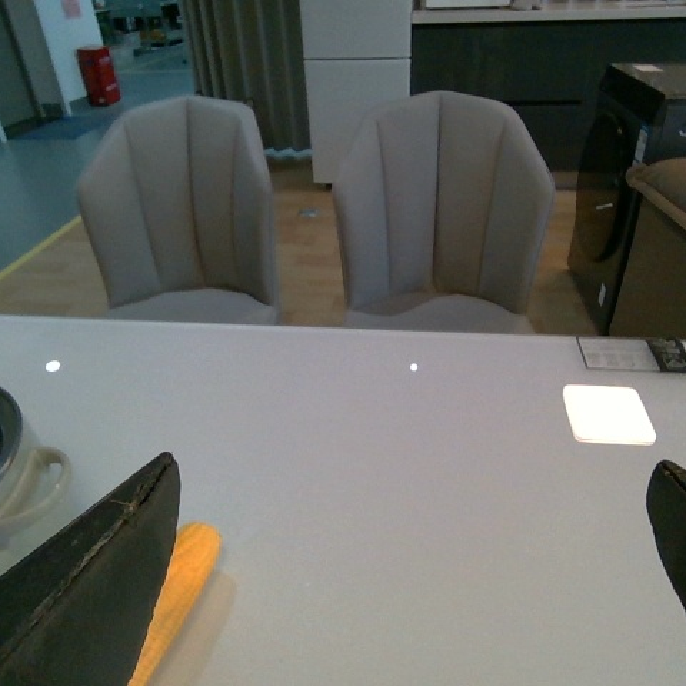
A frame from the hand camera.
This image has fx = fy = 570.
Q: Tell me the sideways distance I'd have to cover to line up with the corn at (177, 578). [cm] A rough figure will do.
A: 15 centimeters to the left
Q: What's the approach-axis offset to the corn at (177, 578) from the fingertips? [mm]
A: 205 millimeters
